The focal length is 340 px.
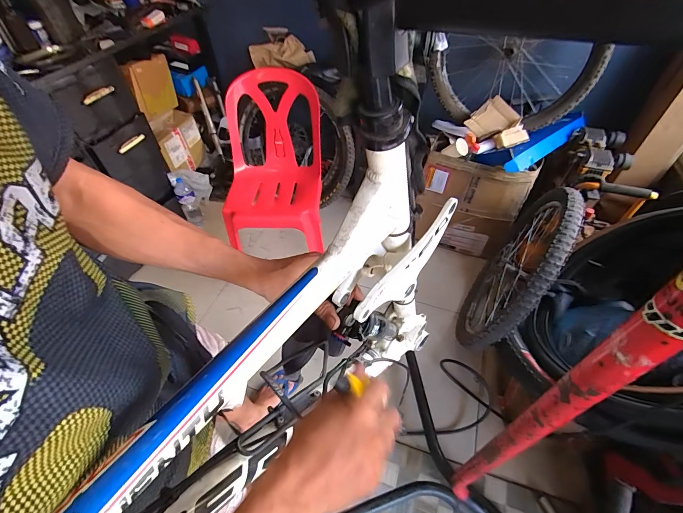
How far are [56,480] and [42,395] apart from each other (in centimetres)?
7.0

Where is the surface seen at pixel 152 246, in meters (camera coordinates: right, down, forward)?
(-0.222, -0.012, 0.396)

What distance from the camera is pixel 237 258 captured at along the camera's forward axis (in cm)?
41.8

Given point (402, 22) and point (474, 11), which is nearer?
point (474, 11)

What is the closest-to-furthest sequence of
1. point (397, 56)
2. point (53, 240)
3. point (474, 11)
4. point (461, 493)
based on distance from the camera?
point (474, 11) → point (397, 56) → point (53, 240) → point (461, 493)

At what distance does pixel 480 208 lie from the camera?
1.47 meters

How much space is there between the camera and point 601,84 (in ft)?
4.33

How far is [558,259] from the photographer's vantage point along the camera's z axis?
0.92m

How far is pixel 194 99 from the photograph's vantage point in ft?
5.84

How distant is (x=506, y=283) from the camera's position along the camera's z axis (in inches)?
47.48

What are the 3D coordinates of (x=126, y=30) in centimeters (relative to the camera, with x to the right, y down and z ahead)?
(-89.7, -94.4, 141.1)

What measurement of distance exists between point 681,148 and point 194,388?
1.75 m

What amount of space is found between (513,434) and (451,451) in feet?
2.50

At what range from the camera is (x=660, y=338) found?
0.861ft

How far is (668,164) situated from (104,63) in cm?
220.0

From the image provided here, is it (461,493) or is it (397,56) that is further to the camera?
(461,493)

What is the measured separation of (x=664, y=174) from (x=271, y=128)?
1.61m

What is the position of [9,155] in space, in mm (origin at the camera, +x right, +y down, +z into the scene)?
(-227, -69, 231)

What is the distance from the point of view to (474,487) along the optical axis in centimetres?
103.5

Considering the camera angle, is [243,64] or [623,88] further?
[243,64]

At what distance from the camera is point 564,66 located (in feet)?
4.07

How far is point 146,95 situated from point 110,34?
238mm

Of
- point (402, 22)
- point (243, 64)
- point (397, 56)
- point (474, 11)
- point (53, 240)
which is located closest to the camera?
point (474, 11)
